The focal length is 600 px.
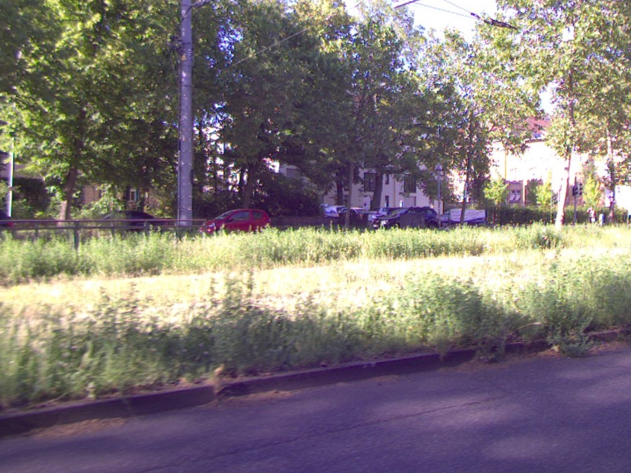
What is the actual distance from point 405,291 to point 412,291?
0.38 metres

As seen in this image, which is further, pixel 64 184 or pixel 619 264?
pixel 64 184

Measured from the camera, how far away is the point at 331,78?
27.7 metres

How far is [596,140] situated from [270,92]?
30190 millimetres

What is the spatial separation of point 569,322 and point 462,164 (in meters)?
30.1

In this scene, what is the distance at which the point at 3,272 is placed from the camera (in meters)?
10.1

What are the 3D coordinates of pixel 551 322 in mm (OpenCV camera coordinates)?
(2397, 840, 5935)

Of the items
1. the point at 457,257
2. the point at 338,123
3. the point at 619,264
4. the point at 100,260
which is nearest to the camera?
the point at 619,264

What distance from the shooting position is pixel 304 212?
44479mm

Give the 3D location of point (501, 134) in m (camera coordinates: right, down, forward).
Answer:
(9.35, -4.90, 29.07)

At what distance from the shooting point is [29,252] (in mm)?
10542

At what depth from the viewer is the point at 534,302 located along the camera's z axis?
5945 mm

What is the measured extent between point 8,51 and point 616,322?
19.2 m

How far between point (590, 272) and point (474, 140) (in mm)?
23480

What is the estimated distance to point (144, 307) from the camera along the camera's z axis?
7.11 m

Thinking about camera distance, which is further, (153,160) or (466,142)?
(153,160)

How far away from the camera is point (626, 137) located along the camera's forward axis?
39.8 m

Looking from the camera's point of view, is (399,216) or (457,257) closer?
(457,257)

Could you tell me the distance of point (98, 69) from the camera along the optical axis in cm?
2905

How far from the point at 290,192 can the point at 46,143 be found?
18114 millimetres

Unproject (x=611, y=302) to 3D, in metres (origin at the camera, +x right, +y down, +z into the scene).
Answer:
(3.35, 0.72, 6.55)

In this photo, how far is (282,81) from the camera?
80.0ft

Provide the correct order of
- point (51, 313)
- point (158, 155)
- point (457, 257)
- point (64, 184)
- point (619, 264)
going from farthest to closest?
1. point (158, 155)
2. point (64, 184)
3. point (457, 257)
4. point (619, 264)
5. point (51, 313)
